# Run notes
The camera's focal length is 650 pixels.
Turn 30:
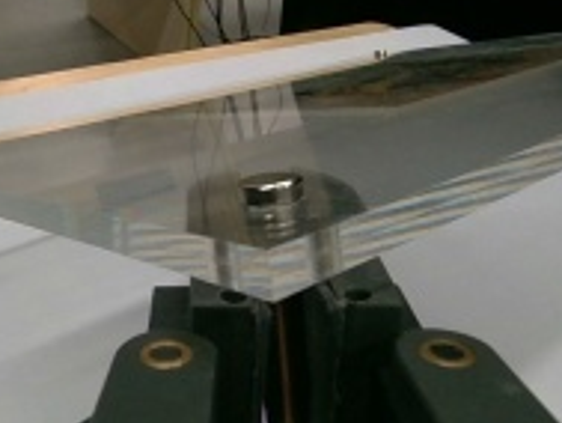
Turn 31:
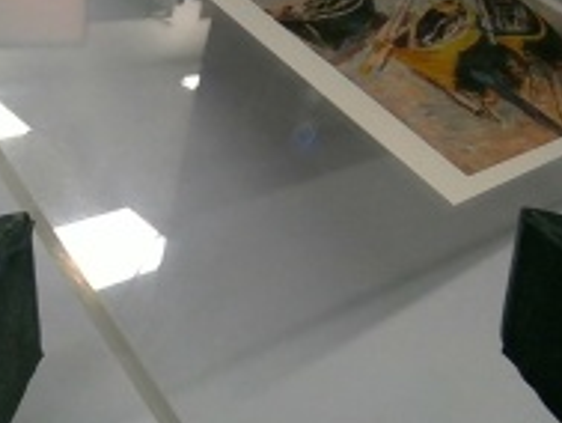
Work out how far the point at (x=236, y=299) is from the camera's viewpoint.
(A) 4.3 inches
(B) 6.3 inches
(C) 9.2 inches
(B) 6.3 inches

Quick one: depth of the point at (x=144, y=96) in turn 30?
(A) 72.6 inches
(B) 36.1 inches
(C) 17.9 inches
(C) 17.9 inches

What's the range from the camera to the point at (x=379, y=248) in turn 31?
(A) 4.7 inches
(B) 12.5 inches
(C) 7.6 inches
(C) 7.6 inches

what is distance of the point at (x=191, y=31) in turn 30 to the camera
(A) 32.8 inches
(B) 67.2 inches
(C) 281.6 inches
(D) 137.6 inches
(B) 67.2 inches

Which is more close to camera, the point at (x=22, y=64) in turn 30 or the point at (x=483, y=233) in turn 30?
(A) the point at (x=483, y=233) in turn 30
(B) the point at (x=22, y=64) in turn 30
(A) the point at (x=483, y=233) in turn 30

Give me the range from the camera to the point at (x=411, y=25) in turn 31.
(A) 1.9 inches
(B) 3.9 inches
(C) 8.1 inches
(C) 8.1 inches

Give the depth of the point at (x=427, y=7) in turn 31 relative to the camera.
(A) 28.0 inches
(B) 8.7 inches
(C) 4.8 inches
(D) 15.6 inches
(B) 8.7 inches

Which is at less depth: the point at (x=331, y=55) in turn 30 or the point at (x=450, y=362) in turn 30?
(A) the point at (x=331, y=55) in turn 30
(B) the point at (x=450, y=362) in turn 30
(B) the point at (x=450, y=362) in turn 30

